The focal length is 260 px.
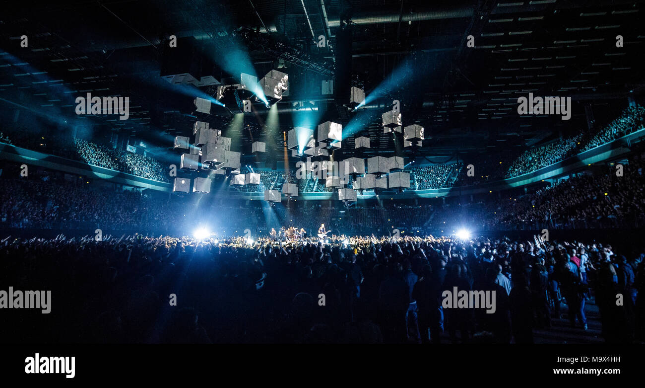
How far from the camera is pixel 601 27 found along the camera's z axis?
8.84 metres

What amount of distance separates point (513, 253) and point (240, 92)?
10.2 metres

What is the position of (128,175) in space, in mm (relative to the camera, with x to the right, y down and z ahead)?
(-18209, -1767, 24484)

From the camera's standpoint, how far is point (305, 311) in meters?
3.25

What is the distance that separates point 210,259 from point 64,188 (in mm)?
21235

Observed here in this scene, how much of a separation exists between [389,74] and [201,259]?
361 inches

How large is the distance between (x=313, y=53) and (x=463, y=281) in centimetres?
823

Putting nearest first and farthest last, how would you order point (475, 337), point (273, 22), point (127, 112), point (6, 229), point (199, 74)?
1. point (475, 337)
2. point (199, 74)
3. point (273, 22)
4. point (127, 112)
5. point (6, 229)

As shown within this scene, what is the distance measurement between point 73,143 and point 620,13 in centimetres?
3198

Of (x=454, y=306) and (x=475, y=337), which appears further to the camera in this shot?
(x=454, y=306)

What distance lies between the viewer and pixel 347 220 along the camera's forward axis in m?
36.7

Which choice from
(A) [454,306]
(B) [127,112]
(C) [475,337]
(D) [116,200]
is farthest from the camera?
(D) [116,200]

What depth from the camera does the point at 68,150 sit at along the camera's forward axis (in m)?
20.2

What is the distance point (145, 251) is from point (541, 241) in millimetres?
21534

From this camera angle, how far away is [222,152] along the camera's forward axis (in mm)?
9891

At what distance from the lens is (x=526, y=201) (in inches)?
900

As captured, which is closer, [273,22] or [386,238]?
[273,22]

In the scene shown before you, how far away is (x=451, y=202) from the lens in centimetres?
3419

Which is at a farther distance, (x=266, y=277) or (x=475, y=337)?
(x=266, y=277)

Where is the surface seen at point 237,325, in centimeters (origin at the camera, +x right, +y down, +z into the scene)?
(-129, 199, 396)

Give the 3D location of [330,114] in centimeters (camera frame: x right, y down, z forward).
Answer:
(34, -346, 1138)

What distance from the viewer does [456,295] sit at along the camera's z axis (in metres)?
4.66

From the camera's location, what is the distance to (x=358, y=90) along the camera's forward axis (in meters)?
7.88
